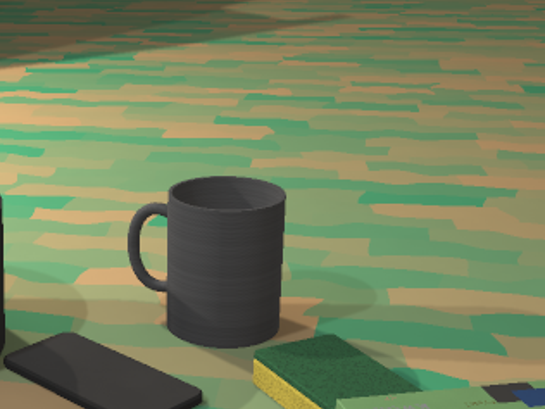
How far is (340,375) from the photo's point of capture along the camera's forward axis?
2.450 feet

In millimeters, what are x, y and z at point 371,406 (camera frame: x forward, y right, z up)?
(671, 59, -123)

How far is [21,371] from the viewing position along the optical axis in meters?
0.769

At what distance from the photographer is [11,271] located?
0.968m

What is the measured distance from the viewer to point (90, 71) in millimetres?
1859

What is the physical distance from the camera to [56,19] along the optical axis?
2.411m

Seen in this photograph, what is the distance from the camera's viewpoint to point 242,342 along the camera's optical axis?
0.841 m

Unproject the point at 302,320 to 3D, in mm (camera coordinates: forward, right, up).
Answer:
(898, 24, -95)

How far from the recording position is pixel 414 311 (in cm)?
92.7

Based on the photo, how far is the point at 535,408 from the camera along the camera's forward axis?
0.683 m
